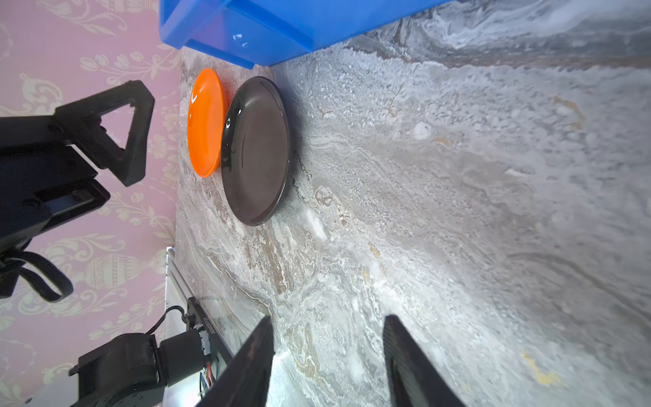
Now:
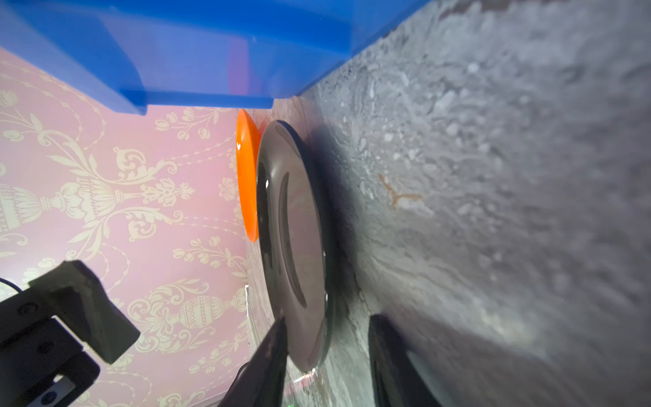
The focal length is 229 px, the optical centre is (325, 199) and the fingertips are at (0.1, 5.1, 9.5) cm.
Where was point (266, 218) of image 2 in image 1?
[230, 142]
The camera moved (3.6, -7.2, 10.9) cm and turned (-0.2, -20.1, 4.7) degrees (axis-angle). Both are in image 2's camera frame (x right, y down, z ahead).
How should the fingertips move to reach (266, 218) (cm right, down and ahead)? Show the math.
Match in image 1: (230, 142)
Lens distortion: small, but non-square pixels can throw off triangulation
Depth by eye ≈ 20.8 cm
Right of the camera = (x - centre x) × depth / focal length = (266 - 325) × 20.8 / 229 = -5.4 cm
Down from the camera = (y - centre y) × depth / focal length = (218 - 199) × 20.8 / 229 = 1.7 cm
Offset = (right, down, depth) - fingertips = (-5.4, 1.7, 20.8) - (0.1, 5.1, 9.5) = (-5.5, -3.4, 11.3) cm
Between the fingers? no
